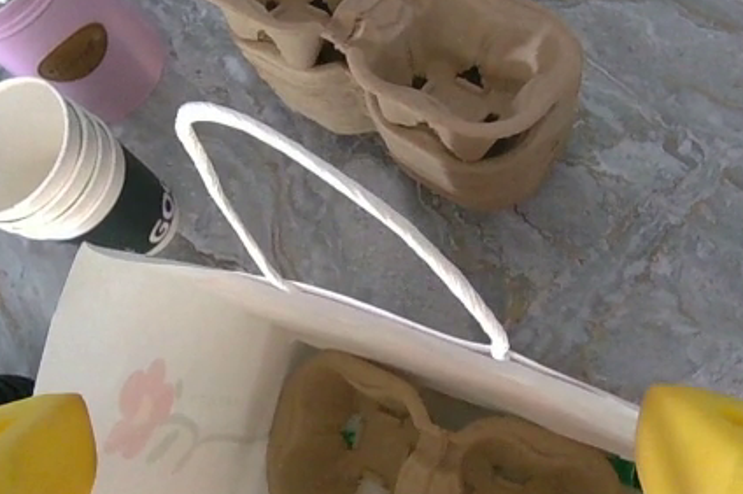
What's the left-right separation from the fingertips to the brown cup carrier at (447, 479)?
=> right: 4.6 cm
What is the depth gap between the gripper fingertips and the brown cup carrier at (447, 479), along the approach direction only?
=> 17.8 cm
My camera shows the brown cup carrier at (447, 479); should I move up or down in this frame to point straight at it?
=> down
